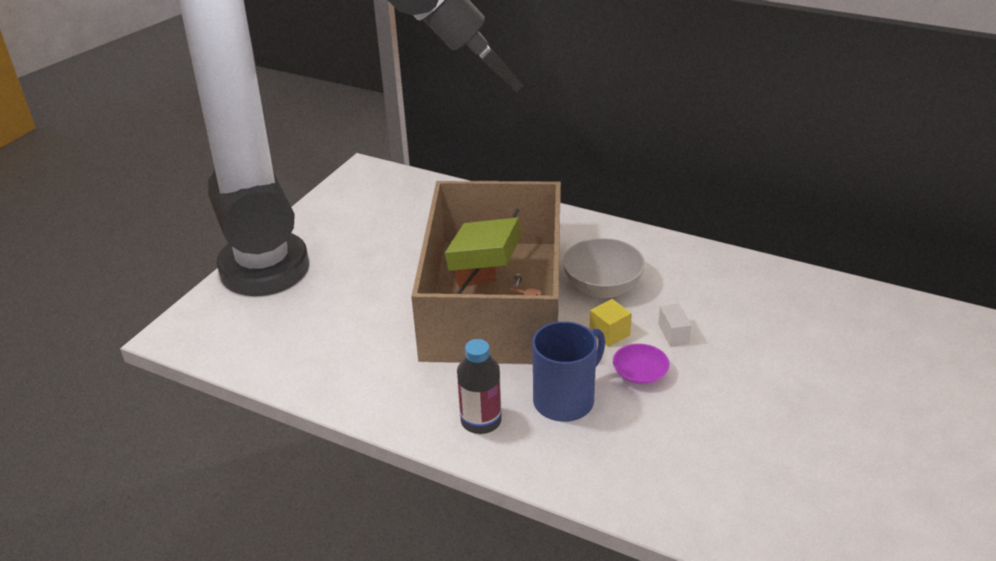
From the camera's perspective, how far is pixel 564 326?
50.08 inches

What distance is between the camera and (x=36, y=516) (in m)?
2.276

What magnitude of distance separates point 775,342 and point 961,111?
48.4 cm

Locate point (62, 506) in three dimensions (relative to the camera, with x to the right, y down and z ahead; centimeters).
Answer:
(-105.0, 54.5, 229.7)

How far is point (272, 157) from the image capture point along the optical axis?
360.7 cm

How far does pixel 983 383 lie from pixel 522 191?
0.723m

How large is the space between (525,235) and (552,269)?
86 mm

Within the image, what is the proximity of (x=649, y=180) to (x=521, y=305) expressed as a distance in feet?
2.043

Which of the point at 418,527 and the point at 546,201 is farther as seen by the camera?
the point at 418,527

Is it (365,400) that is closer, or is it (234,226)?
(365,400)

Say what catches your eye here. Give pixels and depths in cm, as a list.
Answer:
- bottle (479, 389): 120.5 cm
- block (674, 324): 136.3 cm

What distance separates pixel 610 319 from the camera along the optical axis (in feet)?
4.485

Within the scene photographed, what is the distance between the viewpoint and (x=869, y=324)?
1.406 meters

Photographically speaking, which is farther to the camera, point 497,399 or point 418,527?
point 418,527

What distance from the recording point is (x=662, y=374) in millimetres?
1306

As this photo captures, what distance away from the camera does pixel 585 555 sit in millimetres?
2143

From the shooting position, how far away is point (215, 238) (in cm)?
318.6

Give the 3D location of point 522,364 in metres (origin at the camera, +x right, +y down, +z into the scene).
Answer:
(0.035, 0.119, 1.360)
